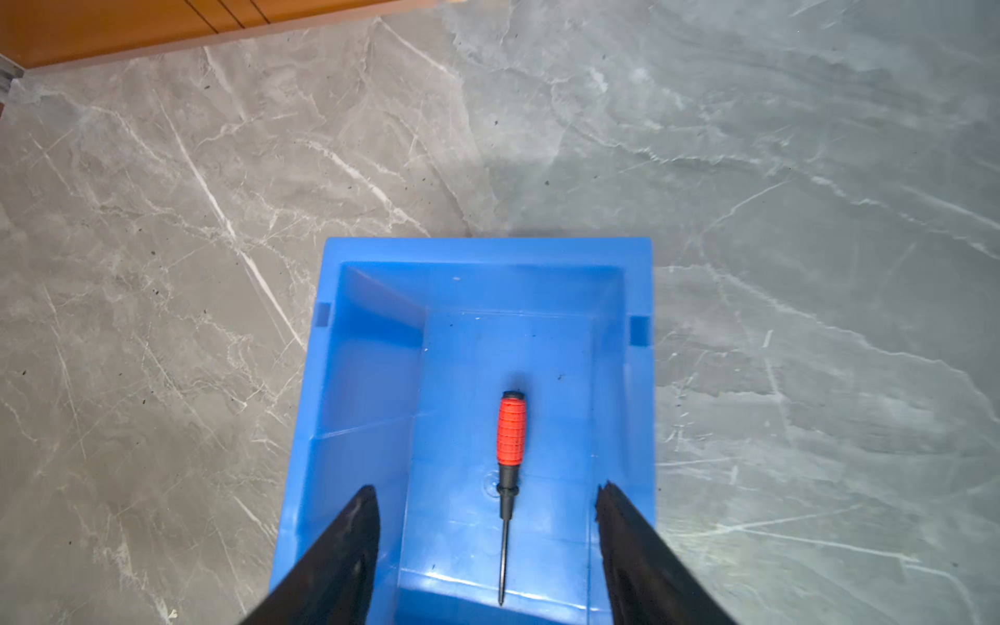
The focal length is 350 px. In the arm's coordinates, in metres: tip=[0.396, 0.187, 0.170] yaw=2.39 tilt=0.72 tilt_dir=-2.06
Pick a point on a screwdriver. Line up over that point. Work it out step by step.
Screwdriver: pixel (512, 426)
Going straight down, the gripper lands at: (535, 433)
Offset right in the picture ≈ -0.013 m
Offset up in the picture ≈ 0.006 m
Picture right, in the arm's axes = (cos(yaw), sin(yaw)) = (cos(2.39), sin(2.39)) = (-0.731, 0.683)
Picture up, in the arm's axes = (-sin(yaw), cos(yaw)) = (-0.683, -0.731)
Move = offset right * picture right + offset up * picture up = -0.013 * (-0.731, 0.683) + 0.006 * (-0.683, -0.731) = (0.005, -0.013) m
New position = tip + move = (0.396, 0.187) + (0.005, -0.013) = (0.401, 0.174) m
Distance to move = sqrt(0.005^2 + (-0.013)^2) = 0.014 m
Lined up before the move (within 0.02 m)? 0.014 < 0.02, so yes
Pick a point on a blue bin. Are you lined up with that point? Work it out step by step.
Blue bin: pixel (446, 322)
Going straight down, the gripper lands at: (535, 433)
Offset right in the picture ≈ -0.065 m
Offset up in the picture ≈ 0.074 m
Picture right, in the arm's axes = (cos(yaw), sin(yaw)) = (cos(2.39), sin(2.39)) = (-0.731, 0.683)
Picture up, in the arm's axes = (-sin(yaw), cos(yaw)) = (-0.683, -0.731)
Move = offset right * picture right + offset up * picture up = -0.065 * (-0.731, 0.683) + 0.074 * (-0.683, -0.731) = (-0.003, -0.098) m
New position = tip + move = (0.396, 0.187) + (-0.003, -0.098) = (0.393, 0.089) m
Distance to move = sqrt((-0.003)^2 + (-0.098)^2) = 0.098 m
Lined up (within 0.02 m)? 0.098 >= 0.02, so no
